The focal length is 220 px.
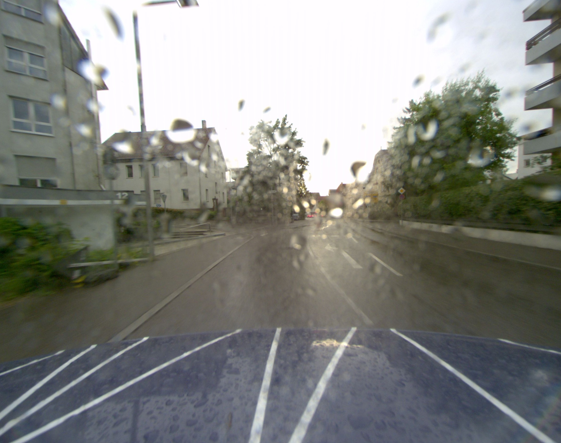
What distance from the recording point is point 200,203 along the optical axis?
1083 inches

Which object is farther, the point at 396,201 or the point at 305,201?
the point at 305,201

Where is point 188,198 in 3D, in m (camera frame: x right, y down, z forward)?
(-13.23, -3.24, 31.59)

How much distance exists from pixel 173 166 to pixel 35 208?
66.4 feet

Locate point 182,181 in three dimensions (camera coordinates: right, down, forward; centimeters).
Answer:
(-1213, -503, 2732)

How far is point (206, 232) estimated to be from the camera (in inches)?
690

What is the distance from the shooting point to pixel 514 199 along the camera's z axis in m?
8.17

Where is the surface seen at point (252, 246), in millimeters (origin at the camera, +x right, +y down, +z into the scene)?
(-1446, 1270, 11290)

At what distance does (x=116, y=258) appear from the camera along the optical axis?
5.99 m

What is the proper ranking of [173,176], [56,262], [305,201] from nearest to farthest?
[56,262] → [173,176] → [305,201]

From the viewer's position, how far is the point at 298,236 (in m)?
16.3

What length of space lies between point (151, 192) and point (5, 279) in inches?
997

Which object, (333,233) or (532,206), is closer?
(532,206)

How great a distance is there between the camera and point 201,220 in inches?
1022

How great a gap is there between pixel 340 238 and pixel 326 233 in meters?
3.20

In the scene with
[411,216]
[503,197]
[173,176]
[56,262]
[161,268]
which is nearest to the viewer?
[56,262]

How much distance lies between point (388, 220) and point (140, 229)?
32.0 metres

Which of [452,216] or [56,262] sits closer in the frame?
[56,262]

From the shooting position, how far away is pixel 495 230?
9275 mm

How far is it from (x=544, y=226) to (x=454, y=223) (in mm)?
4221

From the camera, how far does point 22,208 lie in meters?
8.00

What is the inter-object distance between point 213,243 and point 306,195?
4836 centimetres

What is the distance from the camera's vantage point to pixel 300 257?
28.1 feet
